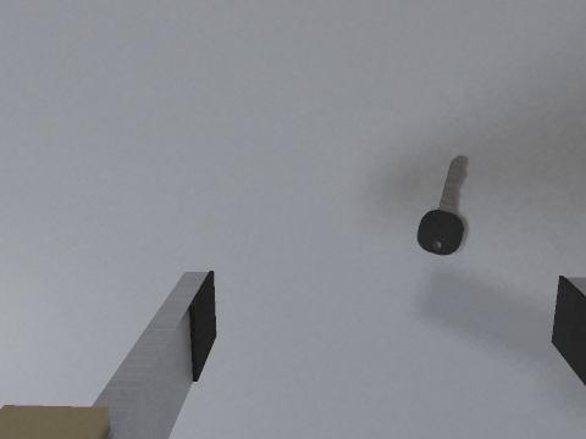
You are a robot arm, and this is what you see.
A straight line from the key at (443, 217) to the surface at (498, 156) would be 4 cm long.
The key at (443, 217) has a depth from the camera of 25 cm.
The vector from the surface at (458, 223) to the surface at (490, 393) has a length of 7 cm.
